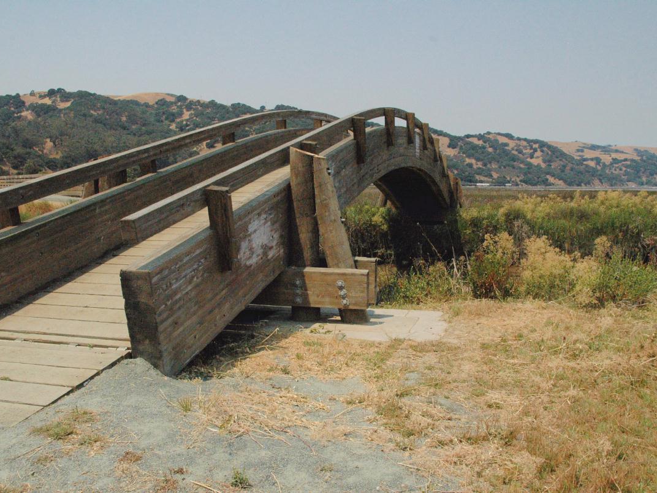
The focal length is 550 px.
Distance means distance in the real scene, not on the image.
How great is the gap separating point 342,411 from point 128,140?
2394 inches

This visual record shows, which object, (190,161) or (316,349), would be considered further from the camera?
(190,161)

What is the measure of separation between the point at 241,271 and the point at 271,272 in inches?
28.7

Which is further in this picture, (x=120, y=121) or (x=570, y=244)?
(x=120, y=121)

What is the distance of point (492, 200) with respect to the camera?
2614cm

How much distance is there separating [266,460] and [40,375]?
5.84 feet

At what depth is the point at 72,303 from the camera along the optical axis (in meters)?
4.96

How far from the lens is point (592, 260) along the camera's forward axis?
27.0ft

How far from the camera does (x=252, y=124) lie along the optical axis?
920 centimetres

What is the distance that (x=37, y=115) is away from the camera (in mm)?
77175

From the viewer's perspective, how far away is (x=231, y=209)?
471 centimetres

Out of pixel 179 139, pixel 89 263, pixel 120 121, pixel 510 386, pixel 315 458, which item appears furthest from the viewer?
pixel 120 121

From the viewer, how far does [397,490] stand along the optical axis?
8.39 ft

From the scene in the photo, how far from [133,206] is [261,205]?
2.11 m

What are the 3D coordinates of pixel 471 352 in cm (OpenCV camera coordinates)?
(123, 91, 473)

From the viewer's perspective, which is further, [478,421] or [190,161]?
[190,161]

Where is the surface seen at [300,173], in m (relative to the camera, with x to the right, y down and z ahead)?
(-0.33, -0.84, 6.27)

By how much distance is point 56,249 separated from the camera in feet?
18.2

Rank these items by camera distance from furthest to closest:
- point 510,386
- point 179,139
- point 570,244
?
point 570,244
point 179,139
point 510,386

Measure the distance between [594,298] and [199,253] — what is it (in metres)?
4.46

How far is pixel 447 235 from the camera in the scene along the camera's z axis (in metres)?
15.8

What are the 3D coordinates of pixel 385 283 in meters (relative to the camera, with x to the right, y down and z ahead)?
(1.10, 0.71, 10.57)

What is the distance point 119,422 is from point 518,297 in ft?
20.4
